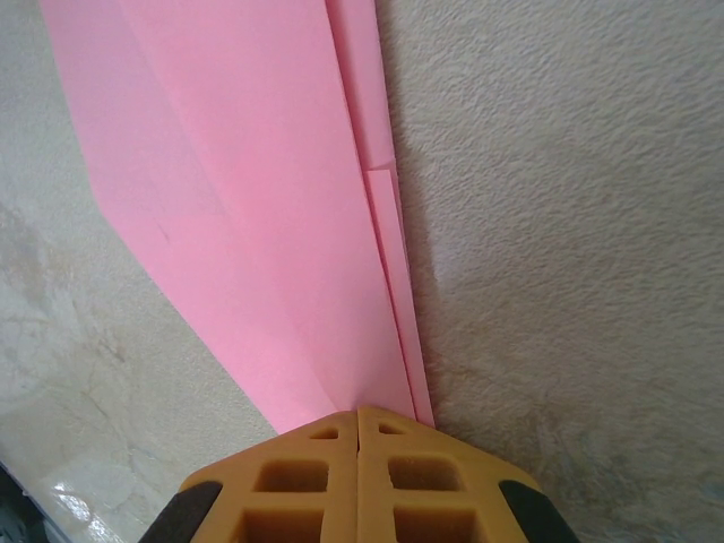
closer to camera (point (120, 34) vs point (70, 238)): point (120, 34)
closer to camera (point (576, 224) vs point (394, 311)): point (576, 224)
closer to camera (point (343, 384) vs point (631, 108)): point (631, 108)
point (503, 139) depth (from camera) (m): 0.061
